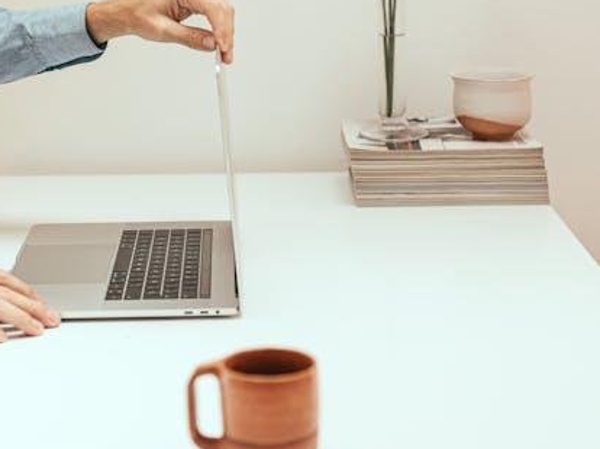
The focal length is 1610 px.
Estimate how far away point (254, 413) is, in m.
1.294
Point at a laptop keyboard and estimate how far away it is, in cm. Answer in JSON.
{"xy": [163, 265], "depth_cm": 172.1}
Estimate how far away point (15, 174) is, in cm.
222.0
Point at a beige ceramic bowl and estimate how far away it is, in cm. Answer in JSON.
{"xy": [492, 102], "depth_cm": 197.2}
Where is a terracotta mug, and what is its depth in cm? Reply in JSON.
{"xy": [263, 409], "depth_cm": 129.2}
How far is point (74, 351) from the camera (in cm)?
153.1
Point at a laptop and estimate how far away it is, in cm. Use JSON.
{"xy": [141, 259], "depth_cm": 174.1}
